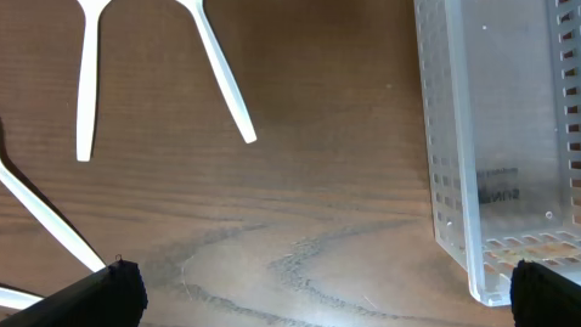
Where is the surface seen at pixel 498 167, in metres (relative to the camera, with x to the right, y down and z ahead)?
(0.159, 0.003, 0.288)

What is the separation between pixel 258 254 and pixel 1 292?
17.9cm

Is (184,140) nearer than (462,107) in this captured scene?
No

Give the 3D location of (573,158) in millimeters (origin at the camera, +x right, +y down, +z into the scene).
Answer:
(210, -3, 275)

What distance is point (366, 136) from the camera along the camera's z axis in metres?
0.289

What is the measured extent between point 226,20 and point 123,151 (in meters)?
0.119

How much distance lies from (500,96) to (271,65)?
174 mm

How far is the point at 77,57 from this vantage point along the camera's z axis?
0.287m

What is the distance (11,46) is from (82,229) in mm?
137

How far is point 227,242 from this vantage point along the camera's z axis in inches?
11.53

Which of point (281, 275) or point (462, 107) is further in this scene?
point (281, 275)

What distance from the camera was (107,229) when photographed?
293 millimetres

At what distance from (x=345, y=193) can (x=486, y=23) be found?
16.7cm

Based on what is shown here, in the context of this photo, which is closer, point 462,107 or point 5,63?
point 462,107

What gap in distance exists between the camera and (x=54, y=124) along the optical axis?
0.948ft

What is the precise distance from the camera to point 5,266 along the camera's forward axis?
29.4cm

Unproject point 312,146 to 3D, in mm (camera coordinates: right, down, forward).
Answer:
(17, -13, 289)

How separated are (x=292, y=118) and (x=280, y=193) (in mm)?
56

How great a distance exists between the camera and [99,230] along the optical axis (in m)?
0.293

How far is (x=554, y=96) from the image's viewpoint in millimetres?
283

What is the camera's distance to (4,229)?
29.3cm
